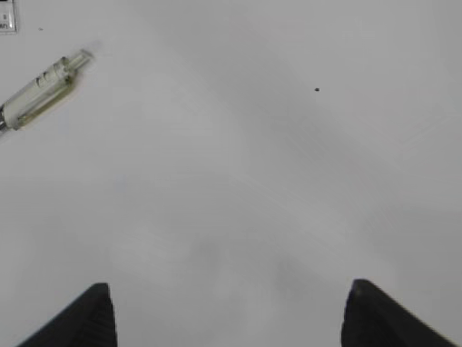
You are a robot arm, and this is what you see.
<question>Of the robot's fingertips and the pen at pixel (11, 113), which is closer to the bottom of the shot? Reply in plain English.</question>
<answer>The robot's fingertips are nearer the bottom of the shot than the pen at pixel (11, 113).</answer>
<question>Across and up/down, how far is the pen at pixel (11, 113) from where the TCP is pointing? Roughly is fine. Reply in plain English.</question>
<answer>Needs 11 centimeters to the left and 2 centimeters up to point at the pen at pixel (11, 113).</answer>
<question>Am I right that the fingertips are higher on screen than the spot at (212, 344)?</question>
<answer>Yes.</answer>
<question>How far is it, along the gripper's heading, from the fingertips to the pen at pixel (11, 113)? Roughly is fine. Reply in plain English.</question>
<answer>15 centimeters from the fingertips.</answer>
